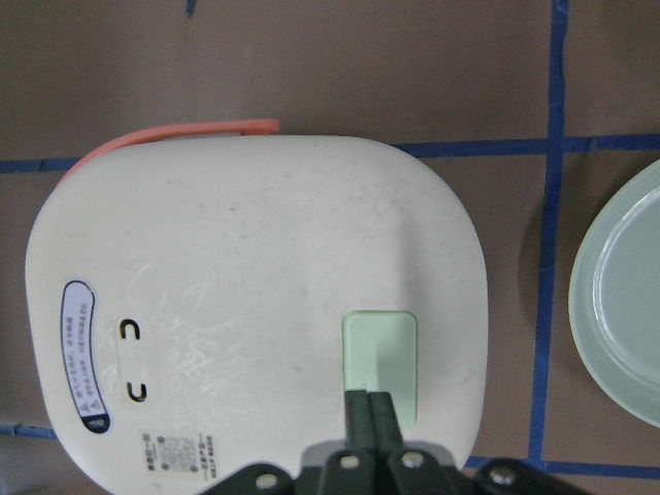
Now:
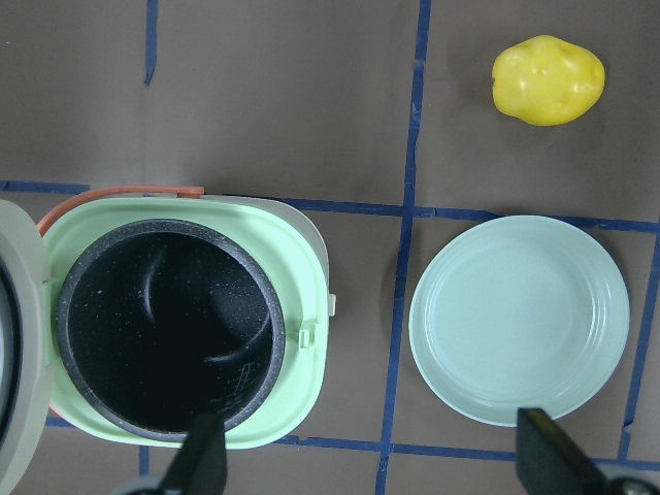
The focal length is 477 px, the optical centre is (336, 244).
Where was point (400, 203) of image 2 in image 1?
[543, 135]
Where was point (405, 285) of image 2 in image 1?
[555, 249]
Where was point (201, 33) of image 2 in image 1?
out of view
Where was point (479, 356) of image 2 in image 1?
out of view
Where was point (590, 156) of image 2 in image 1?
out of view
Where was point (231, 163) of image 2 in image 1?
[305, 105]
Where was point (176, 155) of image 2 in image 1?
[235, 103]
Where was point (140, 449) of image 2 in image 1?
hidden
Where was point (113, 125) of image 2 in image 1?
[155, 73]
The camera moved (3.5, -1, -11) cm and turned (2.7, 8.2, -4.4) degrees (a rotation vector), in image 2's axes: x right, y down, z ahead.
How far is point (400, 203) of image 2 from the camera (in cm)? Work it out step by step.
In image 1: (543, 135)
Lens distortion: small
With the camera's turn undone = (543, 135) rotated by (-2.7, -8.2, 4.4) degrees = (471, 176)
Parallax in x = 471 - 400 = 71 px
Pixels from centre = 471 - 336 = 135 px
Depth = (focal length * move right - pixels from centre * move ahead) / parallax = (477 * 3.5 - 135 * (-11)) / 71 = (1669.5 - (-1485)) / 71 = 3154.5 / 71 = 44.4 cm
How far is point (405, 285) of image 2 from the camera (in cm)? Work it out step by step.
In image 1: (555, 249)
Lens distortion: small
With the camera's turn undone = (555, 249) rotated by (-2.7, -8.2, 4.4) degrees = (476, 284)
Parallax in x = 476 - 405 = 71 px
Pixels from centre = 476 - 336 = 140 px
Depth = (focal length * move right - pixels from centre * move ahead) / parallax = (477 * 3.5 - 140 * (-11)) / 71 = (1669.5 - (-1540)) / 71 = 3209.5 / 71 = 45.2 cm
